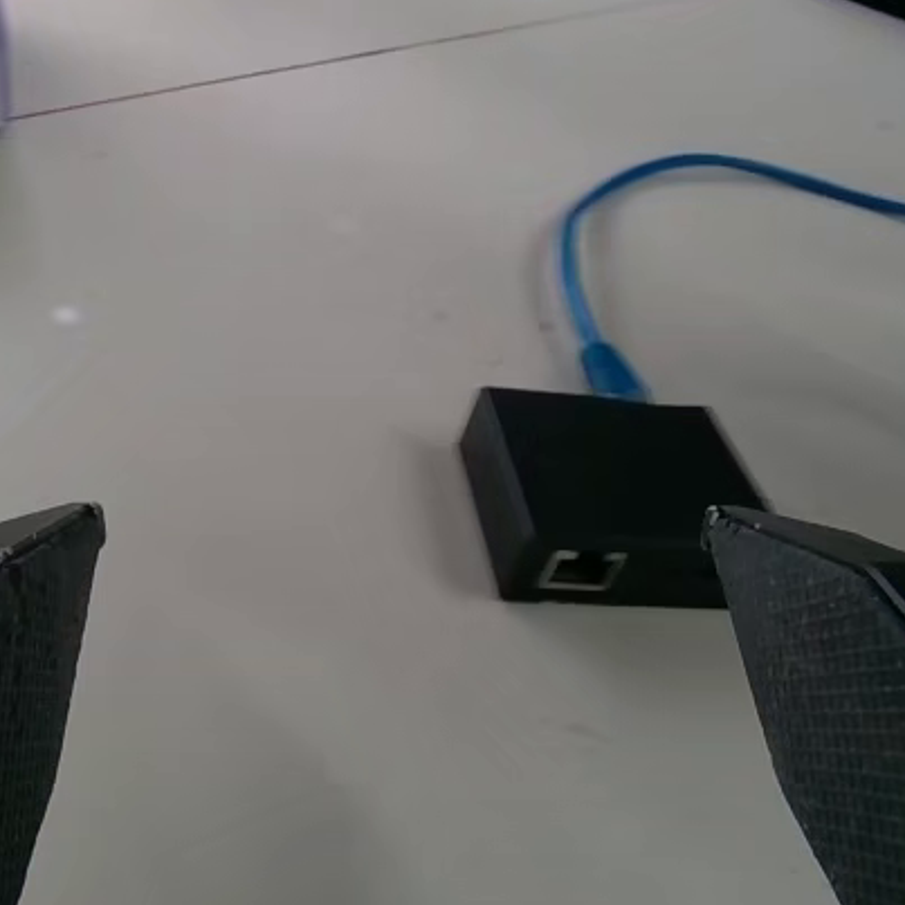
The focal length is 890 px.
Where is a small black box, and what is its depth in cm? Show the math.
Pixel: (596, 488)
Edge pixels: (473, 493), (764, 504)
Size in the image = sqrt((764 - 473)^2 + (504 - 493)^2) = 291 px
True size: about 5.8 cm
Distance = focal length * true size / size in the image = 890 * 5.8 / 291 = 17.7 cm
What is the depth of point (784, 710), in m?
0.085
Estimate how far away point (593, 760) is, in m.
0.138
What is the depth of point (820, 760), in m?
0.079
